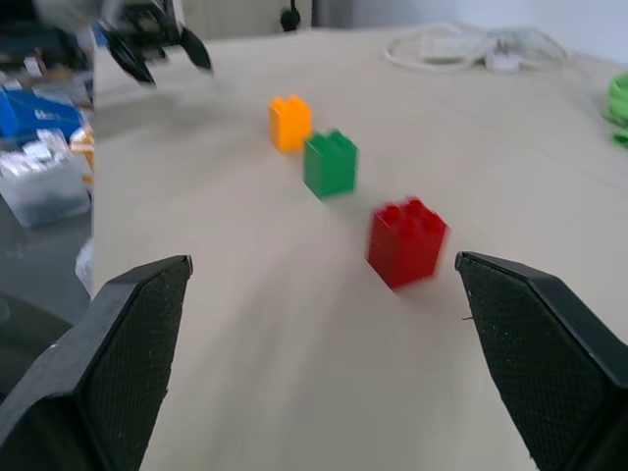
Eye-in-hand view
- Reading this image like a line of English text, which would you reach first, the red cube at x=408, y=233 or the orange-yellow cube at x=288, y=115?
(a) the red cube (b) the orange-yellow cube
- (b) the orange-yellow cube
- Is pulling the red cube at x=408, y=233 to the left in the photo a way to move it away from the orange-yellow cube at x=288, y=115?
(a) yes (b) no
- (b) no
